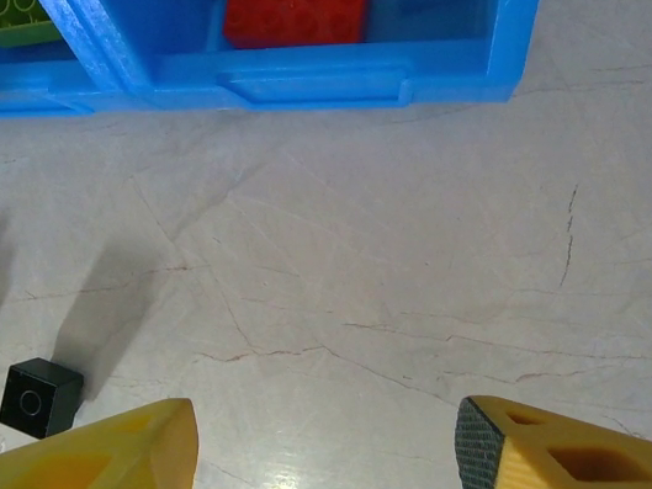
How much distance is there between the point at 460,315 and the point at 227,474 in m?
0.145

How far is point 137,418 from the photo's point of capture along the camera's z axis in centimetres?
8.1

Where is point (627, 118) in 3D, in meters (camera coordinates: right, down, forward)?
(0.131, -0.054, 0.209)

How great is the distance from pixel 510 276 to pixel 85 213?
224 mm

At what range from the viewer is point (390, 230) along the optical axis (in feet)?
0.757

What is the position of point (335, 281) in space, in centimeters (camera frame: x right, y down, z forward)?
(0.5, 1.8, 23.6)

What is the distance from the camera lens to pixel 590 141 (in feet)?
0.696

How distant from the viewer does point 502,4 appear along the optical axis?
0.469 feet

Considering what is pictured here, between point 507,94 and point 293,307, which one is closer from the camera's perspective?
point 507,94

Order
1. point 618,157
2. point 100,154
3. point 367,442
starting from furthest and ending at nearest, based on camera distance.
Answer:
1. point 100,154
2. point 367,442
3. point 618,157

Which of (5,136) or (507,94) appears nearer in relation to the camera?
(507,94)

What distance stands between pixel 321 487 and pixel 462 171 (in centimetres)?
16.8

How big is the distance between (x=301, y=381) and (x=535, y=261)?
0.124 m

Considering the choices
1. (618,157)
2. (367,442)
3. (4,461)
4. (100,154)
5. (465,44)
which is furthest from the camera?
(100,154)

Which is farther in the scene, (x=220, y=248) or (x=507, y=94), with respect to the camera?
(x=220, y=248)

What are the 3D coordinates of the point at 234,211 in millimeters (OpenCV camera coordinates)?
(-47, -17, 247)

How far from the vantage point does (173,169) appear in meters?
0.254

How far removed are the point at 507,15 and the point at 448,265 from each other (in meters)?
0.112

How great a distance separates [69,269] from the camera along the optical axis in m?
0.268

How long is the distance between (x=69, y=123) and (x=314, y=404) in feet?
0.667

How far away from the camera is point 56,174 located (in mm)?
269

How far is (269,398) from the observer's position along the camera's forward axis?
24.4 cm

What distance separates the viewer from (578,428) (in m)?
0.076
